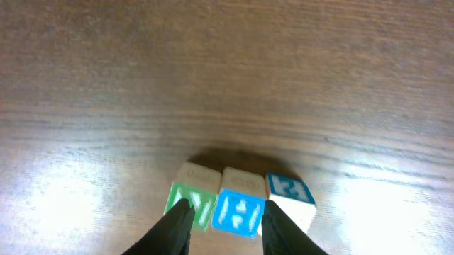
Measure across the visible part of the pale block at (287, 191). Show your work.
Real span ~ 4.0 cm
Edges: (267, 173), (313, 216)
Span in the image = sqrt((313 - 267)**2 + (216 - 173)**2) = 63 px
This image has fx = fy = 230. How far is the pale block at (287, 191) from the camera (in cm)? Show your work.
Depth = focal length * real span / span in the image = 230 * 4.0 / 63 = 14.6 cm
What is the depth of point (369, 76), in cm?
14.5
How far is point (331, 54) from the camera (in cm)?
14.3
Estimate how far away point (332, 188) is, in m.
0.17
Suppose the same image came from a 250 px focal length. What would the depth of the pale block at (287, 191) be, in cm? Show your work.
Depth = focal length * real span / span in the image = 250 * 4.0 / 63 = 15.9 cm
